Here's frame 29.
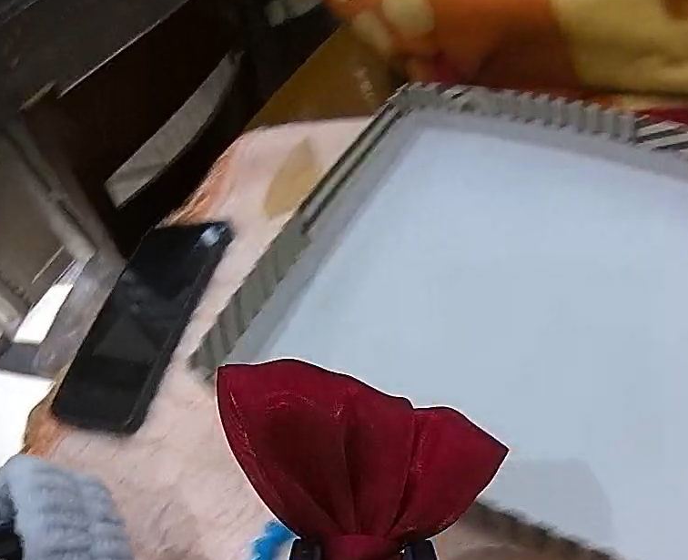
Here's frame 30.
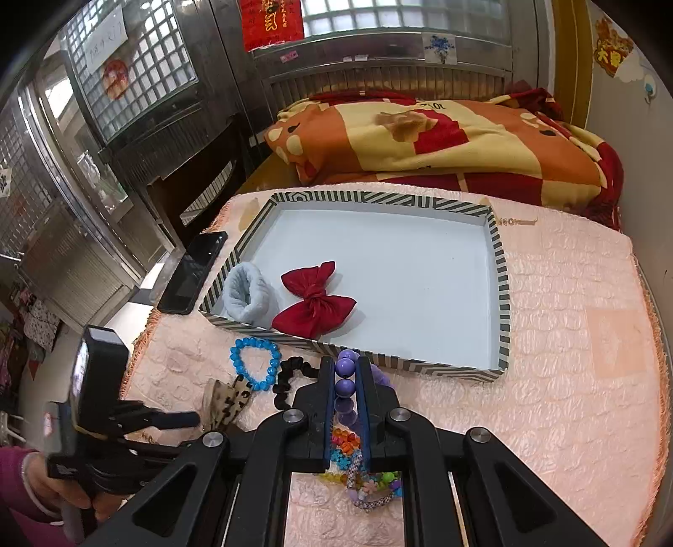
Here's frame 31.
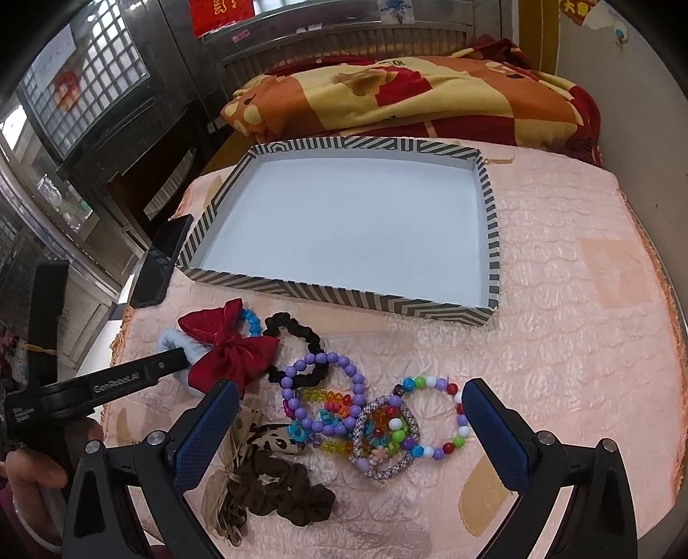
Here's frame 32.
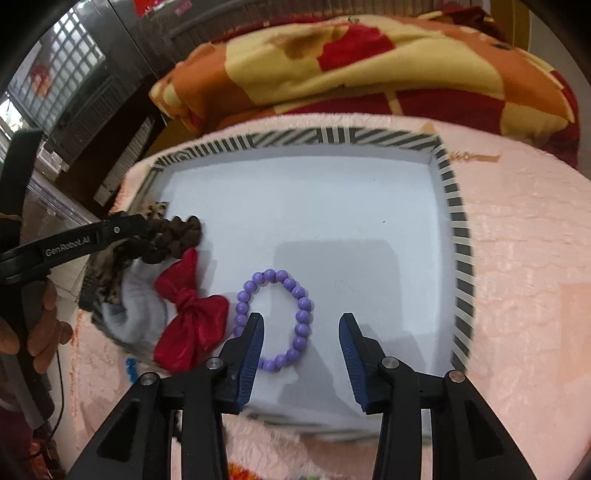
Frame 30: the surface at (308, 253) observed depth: 33.7 cm
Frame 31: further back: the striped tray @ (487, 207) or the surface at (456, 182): the surface at (456, 182)
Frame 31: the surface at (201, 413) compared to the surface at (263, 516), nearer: the surface at (201, 413)
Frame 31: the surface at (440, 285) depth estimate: 22.8 cm
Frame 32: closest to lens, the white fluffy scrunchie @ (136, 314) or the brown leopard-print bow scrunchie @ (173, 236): the white fluffy scrunchie
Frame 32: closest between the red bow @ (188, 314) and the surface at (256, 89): the red bow @ (188, 314)
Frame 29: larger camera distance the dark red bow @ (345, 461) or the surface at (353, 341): the surface at (353, 341)
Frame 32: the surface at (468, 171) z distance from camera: 16.5 cm
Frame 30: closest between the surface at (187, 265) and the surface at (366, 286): the surface at (366, 286)
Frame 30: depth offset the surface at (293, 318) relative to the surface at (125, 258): -123.3 cm
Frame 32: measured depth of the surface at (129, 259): 17.3 cm
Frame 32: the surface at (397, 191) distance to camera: 17.5 cm
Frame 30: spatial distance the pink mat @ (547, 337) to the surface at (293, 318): 27.9 cm
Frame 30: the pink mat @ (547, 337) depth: 21.7 cm
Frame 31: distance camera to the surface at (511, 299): 21.2 cm
